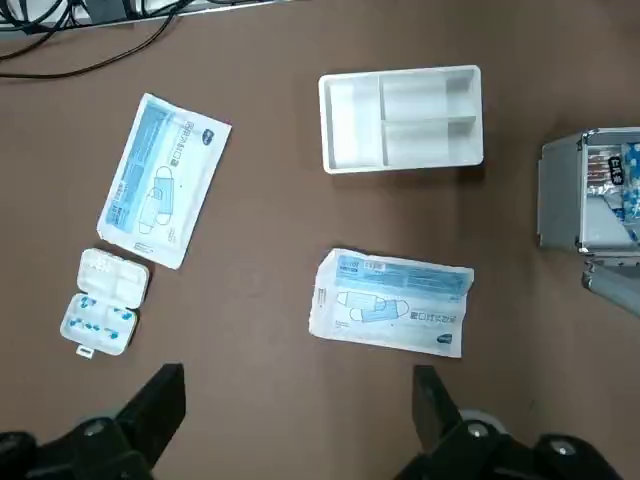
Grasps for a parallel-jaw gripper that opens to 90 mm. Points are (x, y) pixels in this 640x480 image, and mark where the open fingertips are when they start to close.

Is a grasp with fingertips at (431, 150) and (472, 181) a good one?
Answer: Yes

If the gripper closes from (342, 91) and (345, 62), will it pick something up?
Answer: No

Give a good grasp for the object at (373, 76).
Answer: [[396, 68], [397, 91]]

